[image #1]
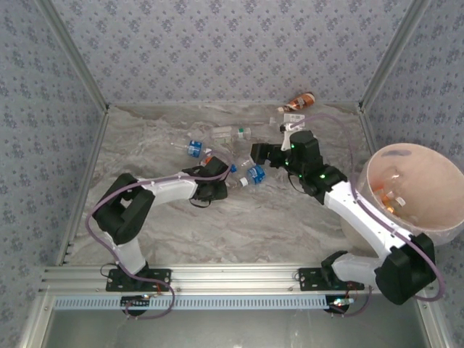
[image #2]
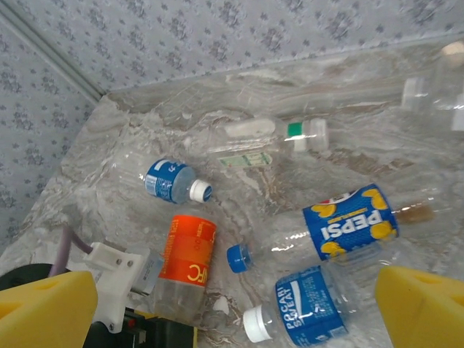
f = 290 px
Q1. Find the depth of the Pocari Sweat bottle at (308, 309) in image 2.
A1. about 24cm

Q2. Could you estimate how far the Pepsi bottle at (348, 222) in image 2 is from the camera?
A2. about 27cm

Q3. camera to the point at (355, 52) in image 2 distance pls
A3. about 46cm

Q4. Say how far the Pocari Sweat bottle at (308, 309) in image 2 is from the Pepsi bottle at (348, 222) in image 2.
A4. about 9cm

